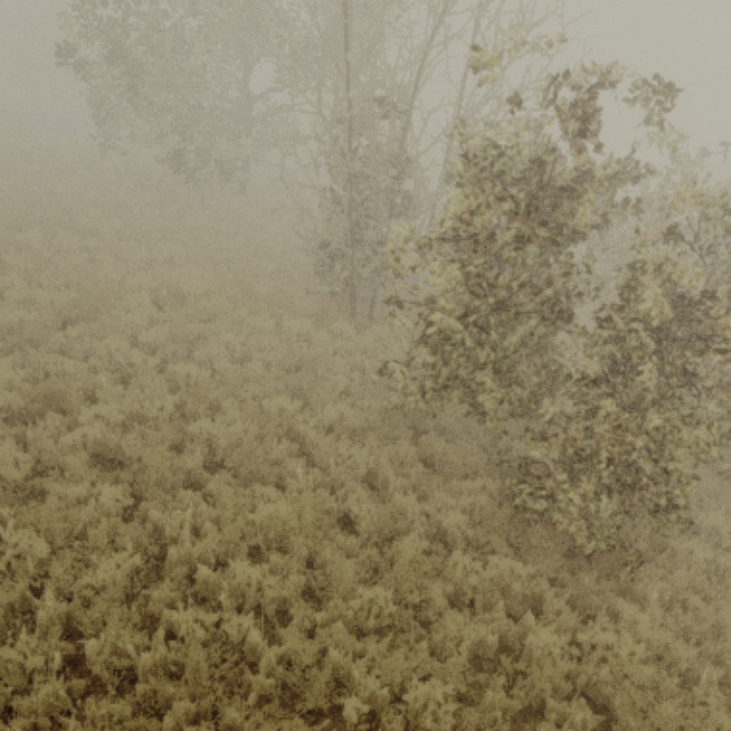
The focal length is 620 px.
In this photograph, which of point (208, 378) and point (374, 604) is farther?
point (208, 378)

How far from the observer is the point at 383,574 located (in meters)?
6.59

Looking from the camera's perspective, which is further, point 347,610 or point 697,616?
point 697,616

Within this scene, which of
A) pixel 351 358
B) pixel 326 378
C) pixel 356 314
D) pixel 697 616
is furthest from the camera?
pixel 356 314

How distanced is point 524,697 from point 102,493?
503 cm

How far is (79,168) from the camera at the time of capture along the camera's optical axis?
72.2ft

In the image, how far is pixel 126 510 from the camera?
7237 millimetres

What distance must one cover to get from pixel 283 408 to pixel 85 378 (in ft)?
10.1

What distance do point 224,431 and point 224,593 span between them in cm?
272

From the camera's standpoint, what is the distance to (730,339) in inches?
241

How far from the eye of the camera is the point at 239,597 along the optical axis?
6161 mm

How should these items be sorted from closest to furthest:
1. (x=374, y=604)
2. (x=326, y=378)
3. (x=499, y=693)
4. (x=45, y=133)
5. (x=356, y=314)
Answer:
1. (x=499, y=693)
2. (x=374, y=604)
3. (x=326, y=378)
4. (x=356, y=314)
5. (x=45, y=133)

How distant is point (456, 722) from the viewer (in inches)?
212

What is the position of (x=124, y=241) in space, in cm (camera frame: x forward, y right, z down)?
(1607, -625, -310)

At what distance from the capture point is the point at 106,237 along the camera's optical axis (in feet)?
51.9

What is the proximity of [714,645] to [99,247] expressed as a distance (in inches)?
586

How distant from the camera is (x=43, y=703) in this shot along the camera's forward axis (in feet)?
15.0

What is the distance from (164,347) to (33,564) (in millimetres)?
5630

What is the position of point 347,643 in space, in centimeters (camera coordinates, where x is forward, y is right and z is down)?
(561, -18, 268)

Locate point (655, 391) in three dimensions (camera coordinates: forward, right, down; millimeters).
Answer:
(6928, 3164, 331)

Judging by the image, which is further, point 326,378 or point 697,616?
point 326,378

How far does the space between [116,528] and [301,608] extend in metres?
2.47

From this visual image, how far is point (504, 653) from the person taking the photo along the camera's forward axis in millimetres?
6255
